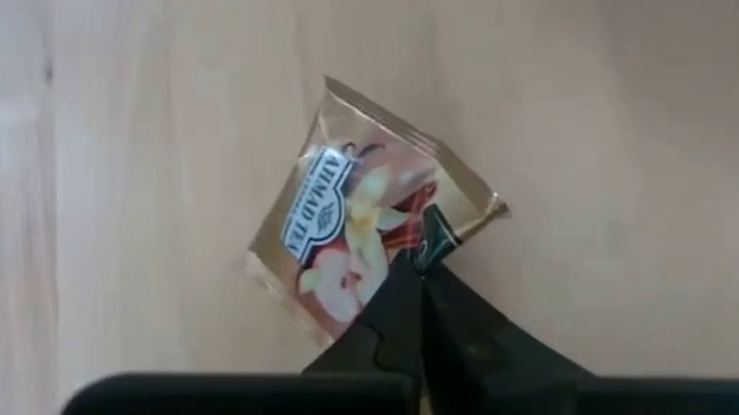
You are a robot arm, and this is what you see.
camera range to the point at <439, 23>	150mm
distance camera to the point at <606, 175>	132mm
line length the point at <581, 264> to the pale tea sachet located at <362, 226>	64mm
